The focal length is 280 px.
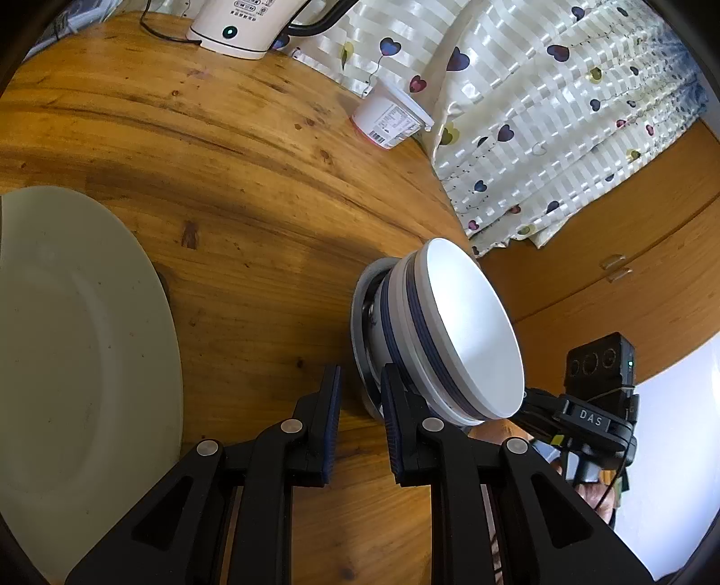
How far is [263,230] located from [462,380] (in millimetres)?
148

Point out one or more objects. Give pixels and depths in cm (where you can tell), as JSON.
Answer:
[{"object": "large white plate", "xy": [81, 342]}, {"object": "heart-patterned curtain", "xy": [563, 113]}, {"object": "small grey plate", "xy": [360, 315], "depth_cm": 13.8}]

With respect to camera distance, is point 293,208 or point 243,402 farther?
point 293,208

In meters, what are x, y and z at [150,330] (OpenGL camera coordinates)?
(-0.073, -0.010, -0.078)

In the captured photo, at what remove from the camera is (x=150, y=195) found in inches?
4.74

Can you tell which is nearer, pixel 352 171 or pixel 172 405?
pixel 172 405

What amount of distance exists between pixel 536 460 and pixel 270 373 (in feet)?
0.409

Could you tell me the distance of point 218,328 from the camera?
0.413ft

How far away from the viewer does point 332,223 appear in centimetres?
22.3

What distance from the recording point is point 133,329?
0.074 m

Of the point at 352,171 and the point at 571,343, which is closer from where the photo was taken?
the point at 352,171

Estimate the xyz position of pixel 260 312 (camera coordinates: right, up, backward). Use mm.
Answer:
(-54, -6, -147)

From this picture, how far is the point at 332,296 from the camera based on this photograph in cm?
18.9

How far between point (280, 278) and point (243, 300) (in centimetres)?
3.0

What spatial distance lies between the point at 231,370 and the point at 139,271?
0.065 m

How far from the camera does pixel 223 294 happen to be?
0.135 metres

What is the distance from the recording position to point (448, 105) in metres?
0.464

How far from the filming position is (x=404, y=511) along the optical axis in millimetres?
146
